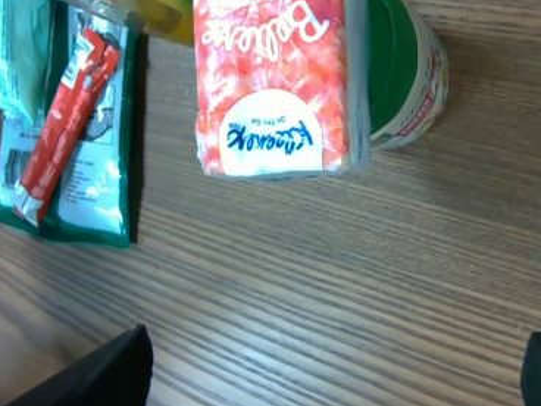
(1) If the robot finishes with the green package at column 87, row 218 and moves on to the green-lidded jar at column 407, row 77, is its sideways motion in the image to the right or left?
[A] right [B] left
Solution: A
(2) If the green-lidded jar at column 407, row 77 slid sideways at a constant speed, which way, right or left, would get it out of the photo sooner?
[A] right [B] left
Solution: A
(3) If this photo were turned upside down, which would then appear higher in it: the green-lidded jar at column 407, row 77 or the green package at column 87, row 218?
[A] the green package [B] the green-lidded jar
Solution: A
(4) Sweeping your gaze down the frame from its upper edge, which would you notice first, the green package at column 87, row 218 or the green-lidded jar at column 407, row 77?
[A] the green package [B] the green-lidded jar
Solution: B
(5) Seen from the camera, would moving rightward make the gripper's sideways miss of the green package at column 87, row 218 worse?
[A] yes [B] no
Solution: A
